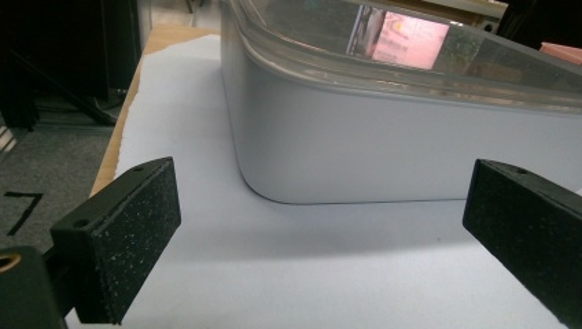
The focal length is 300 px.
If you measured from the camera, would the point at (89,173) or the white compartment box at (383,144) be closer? the white compartment box at (383,144)
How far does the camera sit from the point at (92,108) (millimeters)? approx. 1219 millimetres
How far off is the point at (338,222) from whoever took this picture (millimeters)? approx. 168 millimetres
